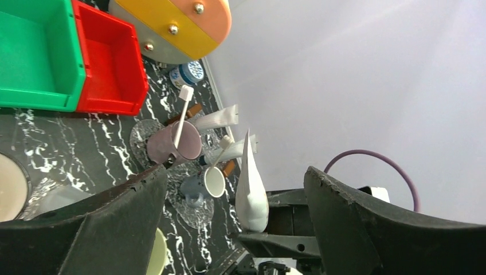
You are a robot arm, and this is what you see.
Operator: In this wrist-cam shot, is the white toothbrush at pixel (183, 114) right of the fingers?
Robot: No.
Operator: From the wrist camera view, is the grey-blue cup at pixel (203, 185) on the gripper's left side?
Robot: Yes.
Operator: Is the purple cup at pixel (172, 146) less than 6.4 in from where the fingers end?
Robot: No.
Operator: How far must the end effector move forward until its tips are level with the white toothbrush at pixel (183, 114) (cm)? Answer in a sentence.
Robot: Ignoring sideways offset, the white toothbrush at pixel (183, 114) is ahead of the fingertips along the tool axis by 28.0 cm.
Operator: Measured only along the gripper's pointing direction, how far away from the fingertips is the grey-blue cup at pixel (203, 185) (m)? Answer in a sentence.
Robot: Moving straight along its axis, the tool tip reaches the level of the grey-blue cup at pixel (203, 185) after 0.176 m.
